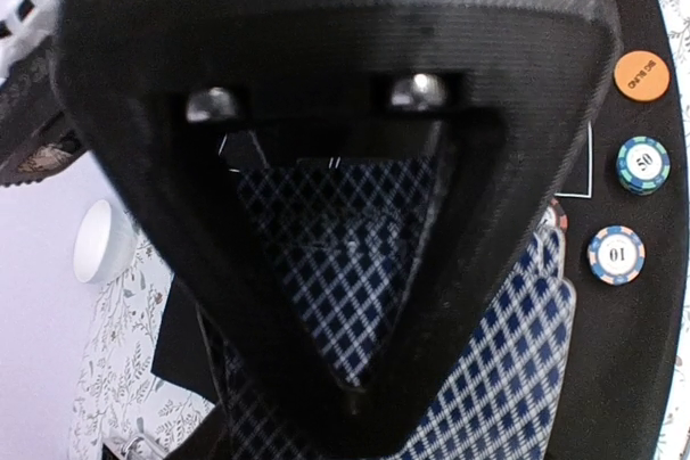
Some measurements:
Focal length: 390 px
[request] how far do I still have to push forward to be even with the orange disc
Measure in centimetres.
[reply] 21.0
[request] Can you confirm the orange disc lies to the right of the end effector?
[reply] yes
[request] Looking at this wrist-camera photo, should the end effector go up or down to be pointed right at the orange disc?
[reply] up
